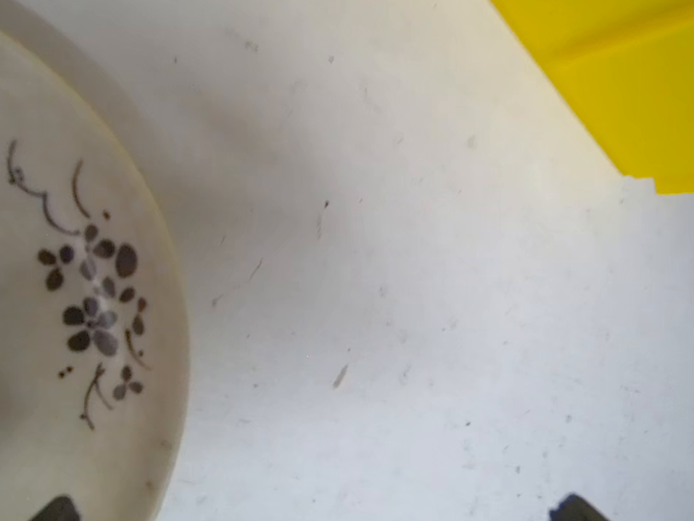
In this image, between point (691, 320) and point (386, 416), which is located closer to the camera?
point (386, 416)

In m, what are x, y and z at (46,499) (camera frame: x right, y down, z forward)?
(-0.072, 0.053, 0.114)

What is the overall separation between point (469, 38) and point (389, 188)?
7.7 cm

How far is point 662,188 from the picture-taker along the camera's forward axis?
10.48 inches

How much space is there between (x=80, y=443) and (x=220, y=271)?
0.054m

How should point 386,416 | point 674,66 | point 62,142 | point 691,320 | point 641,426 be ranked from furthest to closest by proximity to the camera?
1. point 691,320
2. point 641,426
3. point 674,66
4. point 386,416
5. point 62,142

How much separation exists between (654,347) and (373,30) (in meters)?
0.242

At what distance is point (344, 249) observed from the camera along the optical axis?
0.548 ft

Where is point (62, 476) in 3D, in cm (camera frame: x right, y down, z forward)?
(-6.9, 4.9, 11.6)

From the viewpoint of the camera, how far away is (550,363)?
23.8 centimetres

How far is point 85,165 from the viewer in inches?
4.42

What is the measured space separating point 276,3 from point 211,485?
138 millimetres

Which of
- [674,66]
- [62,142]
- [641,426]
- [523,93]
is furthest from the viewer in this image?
[641,426]

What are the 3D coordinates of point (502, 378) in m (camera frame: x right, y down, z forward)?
(0.066, 0.047, 0.217)

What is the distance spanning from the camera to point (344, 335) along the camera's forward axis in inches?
6.57

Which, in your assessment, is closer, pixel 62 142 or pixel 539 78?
pixel 62 142

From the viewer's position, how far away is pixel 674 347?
313mm

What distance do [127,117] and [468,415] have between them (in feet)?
0.534

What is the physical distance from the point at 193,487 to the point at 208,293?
1.98 inches

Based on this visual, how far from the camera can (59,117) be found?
10.7 centimetres

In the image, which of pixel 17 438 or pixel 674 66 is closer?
pixel 17 438

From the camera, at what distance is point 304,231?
0.158 meters

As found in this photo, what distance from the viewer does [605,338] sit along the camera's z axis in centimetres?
26.8
